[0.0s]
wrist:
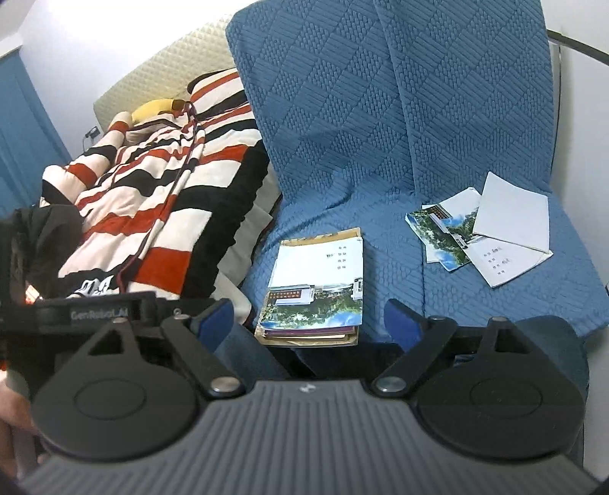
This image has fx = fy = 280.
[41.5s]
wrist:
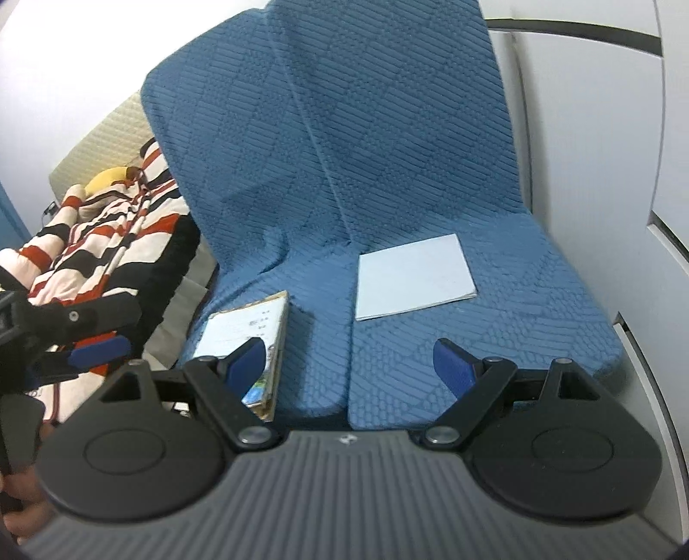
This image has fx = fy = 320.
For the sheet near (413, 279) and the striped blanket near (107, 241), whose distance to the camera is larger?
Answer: striped blanket
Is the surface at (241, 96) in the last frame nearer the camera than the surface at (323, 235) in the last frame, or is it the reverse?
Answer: surface at (241, 96) in the last frame
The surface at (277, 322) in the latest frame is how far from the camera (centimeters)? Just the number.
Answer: 49
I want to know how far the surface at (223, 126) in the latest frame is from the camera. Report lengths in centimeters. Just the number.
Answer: 56
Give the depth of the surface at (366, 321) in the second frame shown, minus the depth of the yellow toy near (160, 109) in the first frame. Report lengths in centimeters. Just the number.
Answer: -93
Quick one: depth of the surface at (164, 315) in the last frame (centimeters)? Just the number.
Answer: 59
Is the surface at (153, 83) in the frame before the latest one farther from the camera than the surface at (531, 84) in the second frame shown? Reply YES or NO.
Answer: YES
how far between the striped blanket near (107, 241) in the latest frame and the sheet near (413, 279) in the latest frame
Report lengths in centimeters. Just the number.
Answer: 93
